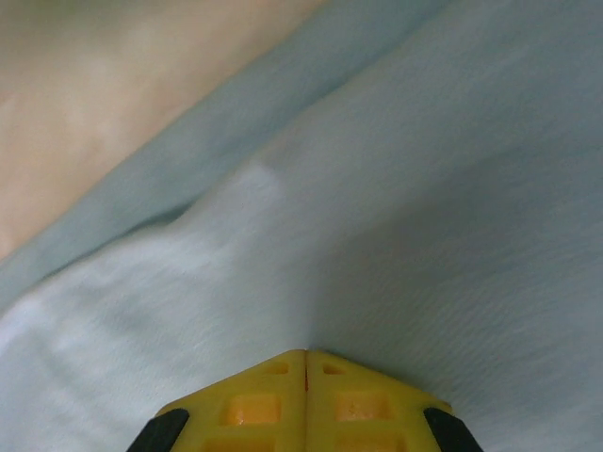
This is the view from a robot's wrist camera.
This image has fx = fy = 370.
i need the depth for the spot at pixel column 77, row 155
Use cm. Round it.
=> 11 centimetres.
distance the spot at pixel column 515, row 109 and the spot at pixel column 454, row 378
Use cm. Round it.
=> 7 centimetres.
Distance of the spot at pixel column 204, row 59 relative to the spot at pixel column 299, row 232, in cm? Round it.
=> 5 centimetres.
